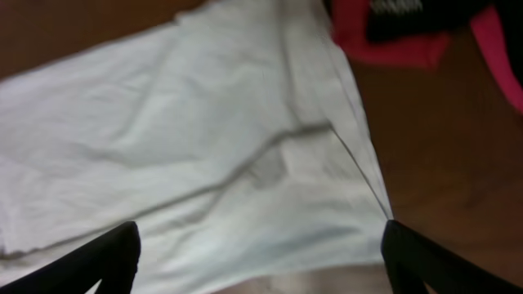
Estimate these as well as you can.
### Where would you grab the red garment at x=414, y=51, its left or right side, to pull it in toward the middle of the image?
Left

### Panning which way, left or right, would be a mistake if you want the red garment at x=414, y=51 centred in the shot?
Left

